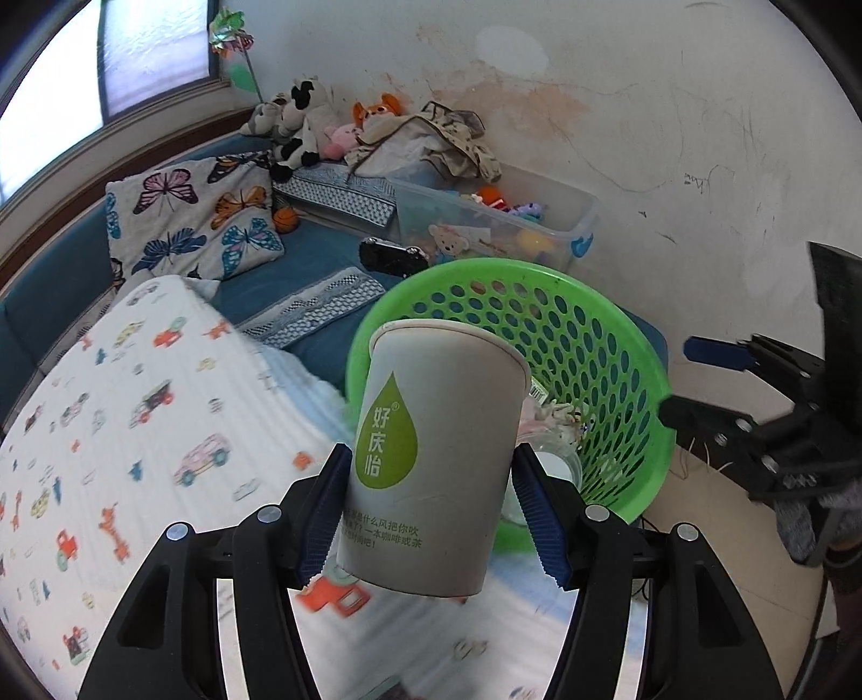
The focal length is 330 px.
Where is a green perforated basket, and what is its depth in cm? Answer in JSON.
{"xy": [593, 361], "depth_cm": 32.7}
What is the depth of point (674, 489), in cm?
83.2
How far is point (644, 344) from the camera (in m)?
0.267
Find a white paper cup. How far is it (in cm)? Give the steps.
Position in the image: (447, 387)
Edge pixels: (356, 445), (509, 469)
Size in pixels = sqrt((509 - 356)^2 + (469 - 445)^2) = 155 px
Actual size ≈ 4.8 cm
Depth = focal length * actual size / size in pixels = 330 * 4.8 / 155 = 10.2 cm
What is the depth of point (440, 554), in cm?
8.1
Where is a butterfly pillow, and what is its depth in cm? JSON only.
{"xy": [193, 217], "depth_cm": 72.7}
